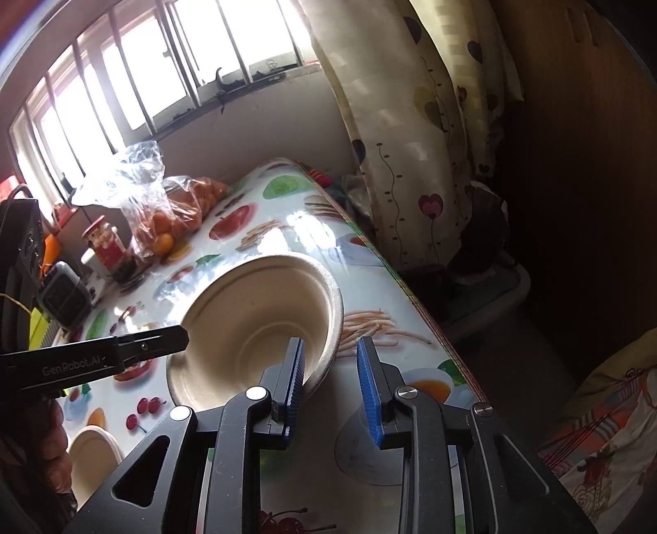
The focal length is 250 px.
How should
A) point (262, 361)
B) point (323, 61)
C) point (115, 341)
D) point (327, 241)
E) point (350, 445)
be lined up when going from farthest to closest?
point (323, 61) → point (327, 241) → point (262, 361) → point (350, 445) → point (115, 341)

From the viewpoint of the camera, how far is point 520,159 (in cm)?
49.6

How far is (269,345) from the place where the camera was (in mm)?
186

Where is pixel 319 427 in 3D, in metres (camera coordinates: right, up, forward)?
(-0.005, -0.091, 0.137)

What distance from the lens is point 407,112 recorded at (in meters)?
0.302

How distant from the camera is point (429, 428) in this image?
6.0cm

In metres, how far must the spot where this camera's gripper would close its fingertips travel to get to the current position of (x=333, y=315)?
0.018

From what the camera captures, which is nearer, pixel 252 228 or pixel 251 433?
pixel 251 433

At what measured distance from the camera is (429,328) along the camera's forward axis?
16.8 centimetres

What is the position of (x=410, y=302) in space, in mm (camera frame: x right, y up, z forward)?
(63, -18, 187)

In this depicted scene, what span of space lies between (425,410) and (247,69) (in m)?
0.708

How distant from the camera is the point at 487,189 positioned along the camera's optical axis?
0.528 meters

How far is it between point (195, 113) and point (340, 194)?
1.450 ft

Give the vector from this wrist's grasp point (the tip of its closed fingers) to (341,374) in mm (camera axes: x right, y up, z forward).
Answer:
(8, -26, 28)

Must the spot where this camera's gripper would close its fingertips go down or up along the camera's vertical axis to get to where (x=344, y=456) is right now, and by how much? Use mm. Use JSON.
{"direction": "down", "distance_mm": 65}

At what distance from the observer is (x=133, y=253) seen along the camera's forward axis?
0.408 metres

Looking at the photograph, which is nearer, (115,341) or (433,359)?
(115,341)

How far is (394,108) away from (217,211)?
372 mm

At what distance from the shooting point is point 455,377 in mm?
137

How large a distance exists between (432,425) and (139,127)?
2.843 feet

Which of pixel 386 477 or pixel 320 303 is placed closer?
pixel 386 477

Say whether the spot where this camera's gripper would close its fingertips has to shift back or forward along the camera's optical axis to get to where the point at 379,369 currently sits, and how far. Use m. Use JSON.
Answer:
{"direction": "back", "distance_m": 0.035}

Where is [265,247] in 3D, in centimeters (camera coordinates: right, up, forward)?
(-7.4, 3.8, 29.1)

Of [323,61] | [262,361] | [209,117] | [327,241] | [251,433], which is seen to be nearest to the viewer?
[251,433]

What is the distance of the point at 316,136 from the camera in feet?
1.888

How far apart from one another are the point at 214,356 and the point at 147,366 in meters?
0.132

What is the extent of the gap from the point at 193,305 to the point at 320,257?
4.94 inches
